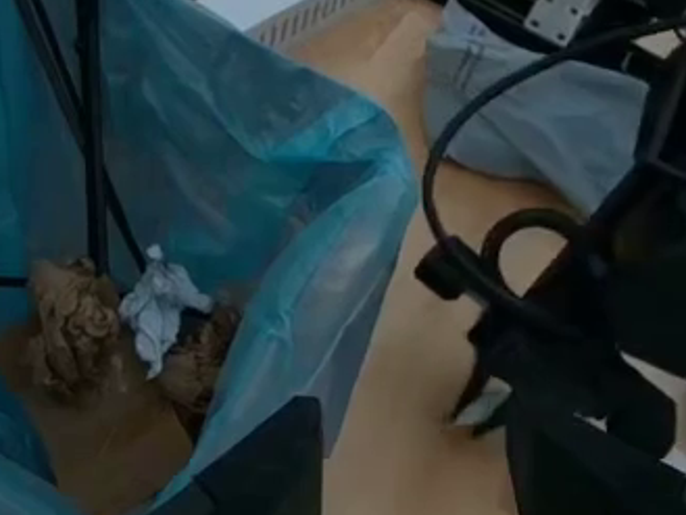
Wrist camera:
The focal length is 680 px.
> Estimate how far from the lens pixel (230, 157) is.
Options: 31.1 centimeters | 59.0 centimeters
31.1 centimeters
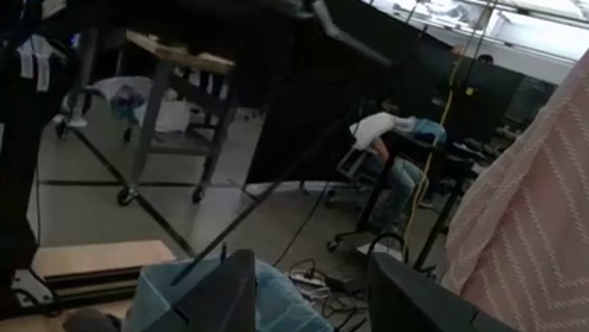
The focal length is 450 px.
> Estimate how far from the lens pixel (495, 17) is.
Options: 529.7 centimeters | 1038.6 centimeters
529.7 centimeters
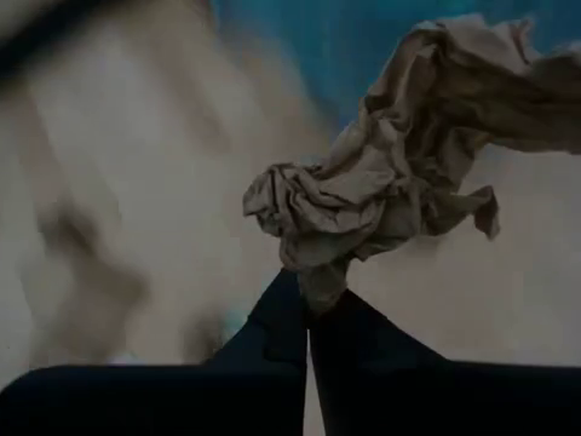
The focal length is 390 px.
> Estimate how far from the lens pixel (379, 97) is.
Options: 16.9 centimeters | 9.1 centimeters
9.1 centimeters
